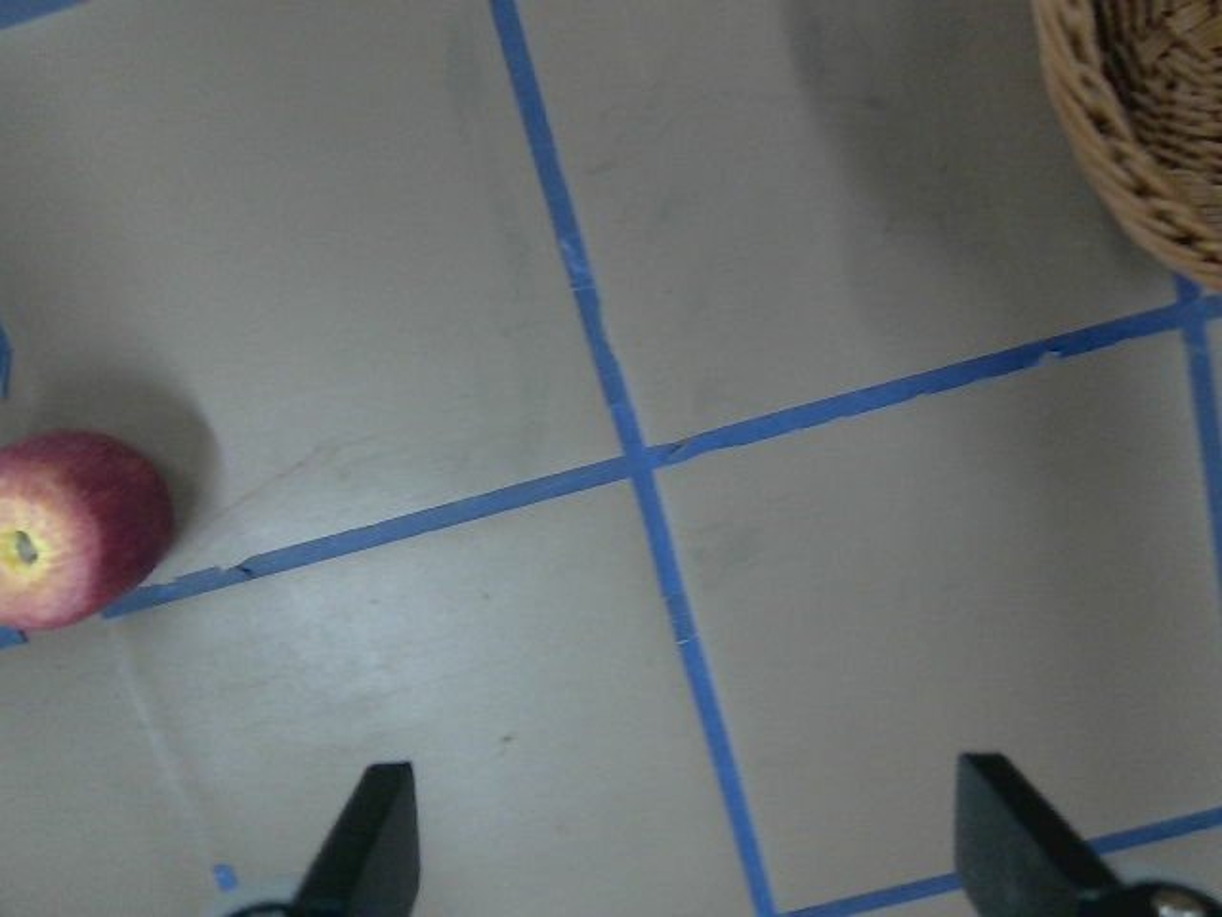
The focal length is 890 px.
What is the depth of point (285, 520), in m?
0.385
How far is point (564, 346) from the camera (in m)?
0.367
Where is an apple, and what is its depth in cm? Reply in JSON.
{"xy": [86, 514], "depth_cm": 33.2}
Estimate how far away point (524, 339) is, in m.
0.366
